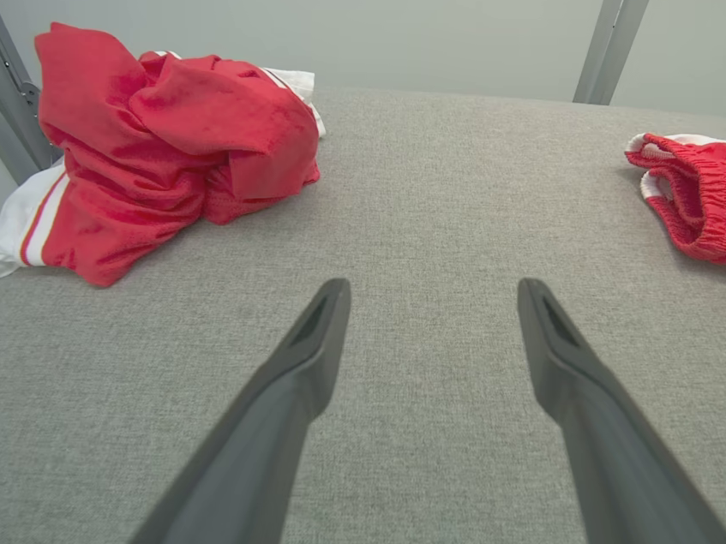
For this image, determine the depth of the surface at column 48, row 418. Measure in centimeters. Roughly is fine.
Close to 20 centimeters.
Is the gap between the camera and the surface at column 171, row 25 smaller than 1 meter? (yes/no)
Yes.
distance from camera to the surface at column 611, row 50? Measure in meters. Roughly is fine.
The depth is 0.66 meters.
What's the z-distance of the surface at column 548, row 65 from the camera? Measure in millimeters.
Roughly 686 millimeters.
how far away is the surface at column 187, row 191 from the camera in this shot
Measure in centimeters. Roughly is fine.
About 25 centimeters.
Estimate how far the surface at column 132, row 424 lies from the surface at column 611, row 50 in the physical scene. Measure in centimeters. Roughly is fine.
Looks like 83 centimeters.
